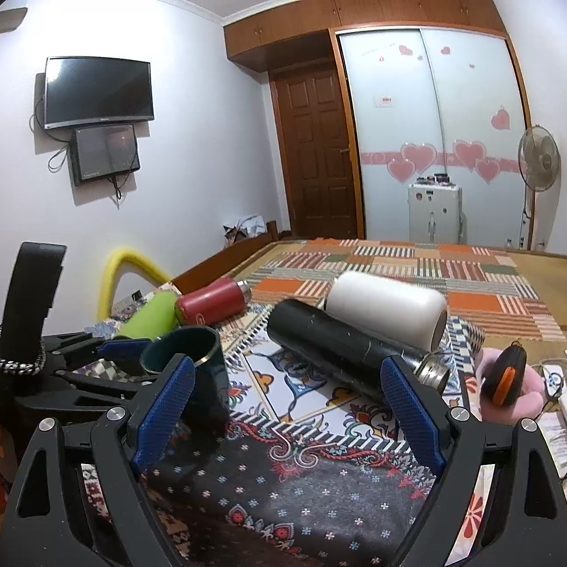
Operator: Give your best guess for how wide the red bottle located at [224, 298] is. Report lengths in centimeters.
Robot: 6.2 centimeters.
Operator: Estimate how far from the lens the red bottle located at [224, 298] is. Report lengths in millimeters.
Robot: 427 millimeters.
